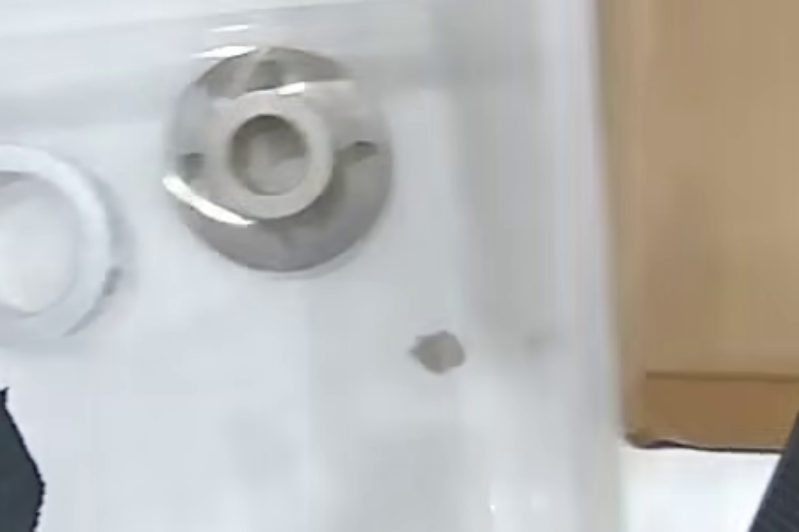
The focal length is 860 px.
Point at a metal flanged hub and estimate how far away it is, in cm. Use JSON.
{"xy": [330, 200], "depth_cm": 22.7}
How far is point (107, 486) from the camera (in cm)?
23.1
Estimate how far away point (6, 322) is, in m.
0.23
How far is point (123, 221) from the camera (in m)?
0.23
